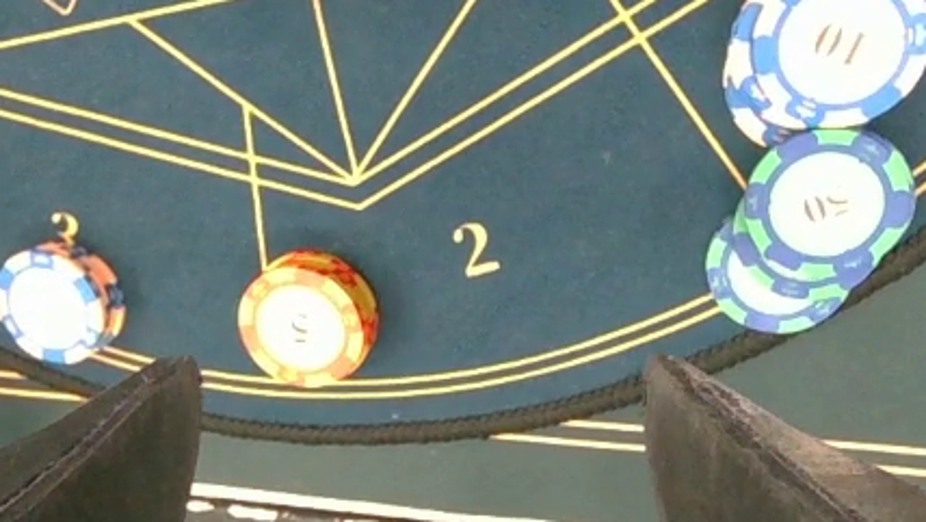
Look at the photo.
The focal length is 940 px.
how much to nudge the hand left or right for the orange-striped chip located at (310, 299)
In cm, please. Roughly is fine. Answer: Left: 3cm.
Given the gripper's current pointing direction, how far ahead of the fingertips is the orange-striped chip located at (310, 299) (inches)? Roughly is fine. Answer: 4in.
